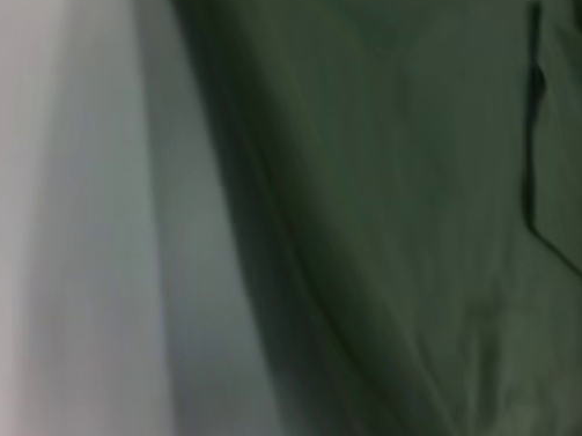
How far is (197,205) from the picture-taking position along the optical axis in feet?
0.706

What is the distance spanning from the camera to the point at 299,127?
24.7 centimetres

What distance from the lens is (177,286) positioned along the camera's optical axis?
20.5cm

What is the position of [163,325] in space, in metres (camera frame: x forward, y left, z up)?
(0.198, 0.036, -0.030)

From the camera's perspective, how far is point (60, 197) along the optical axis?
0.584 feet

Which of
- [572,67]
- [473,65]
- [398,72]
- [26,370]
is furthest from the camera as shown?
[572,67]

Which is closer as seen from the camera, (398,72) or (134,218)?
(134,218)

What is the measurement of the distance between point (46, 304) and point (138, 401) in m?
0.037

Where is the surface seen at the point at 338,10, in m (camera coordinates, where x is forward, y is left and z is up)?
(0.299, -0.020, 0.088)

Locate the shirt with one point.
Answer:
[425,218]

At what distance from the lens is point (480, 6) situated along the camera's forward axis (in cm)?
41.6

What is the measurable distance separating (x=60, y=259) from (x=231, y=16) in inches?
4.12

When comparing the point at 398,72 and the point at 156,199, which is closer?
the point at 156,199

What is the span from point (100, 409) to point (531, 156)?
34.5 cm

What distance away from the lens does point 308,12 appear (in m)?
0.280

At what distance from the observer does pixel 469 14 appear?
1.319ft

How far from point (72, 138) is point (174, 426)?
82 mm

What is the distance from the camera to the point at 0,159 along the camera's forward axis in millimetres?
167
